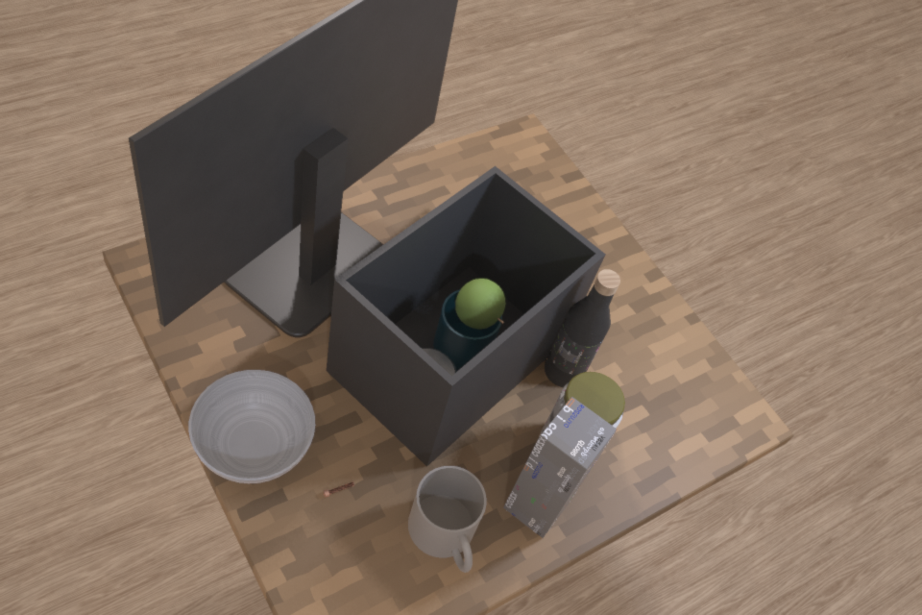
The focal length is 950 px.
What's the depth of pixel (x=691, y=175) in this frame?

9.1 ft

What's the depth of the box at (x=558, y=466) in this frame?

3.6 ft

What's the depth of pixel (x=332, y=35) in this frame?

3.6 ft

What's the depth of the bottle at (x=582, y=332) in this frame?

4.2 ft

